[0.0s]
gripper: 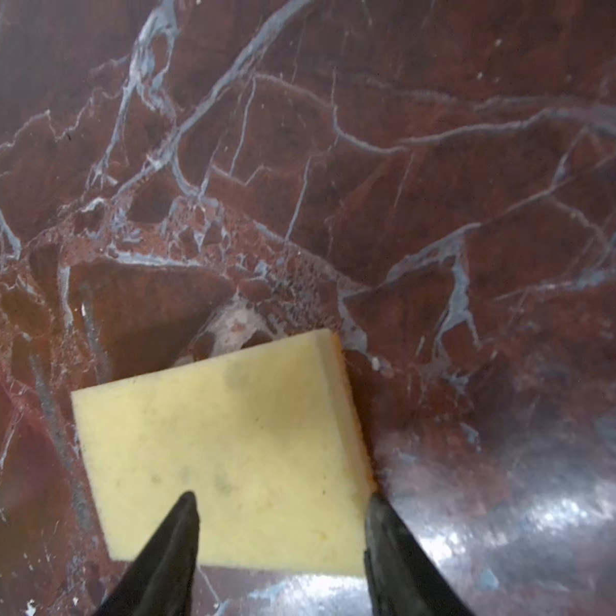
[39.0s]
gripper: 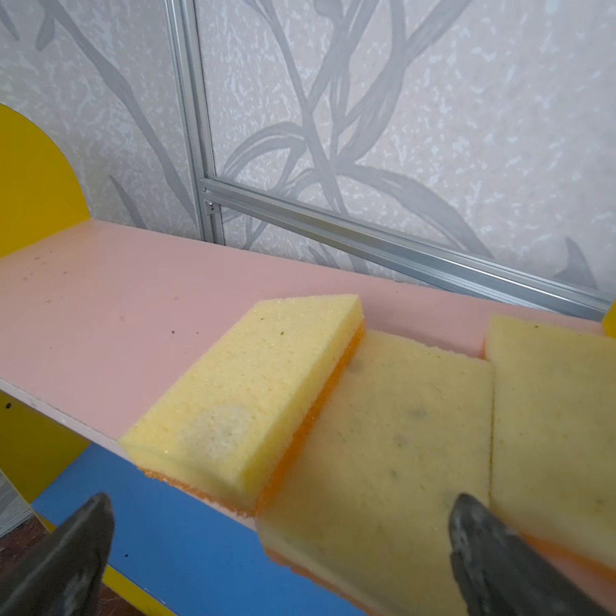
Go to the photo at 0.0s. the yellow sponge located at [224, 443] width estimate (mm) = 69
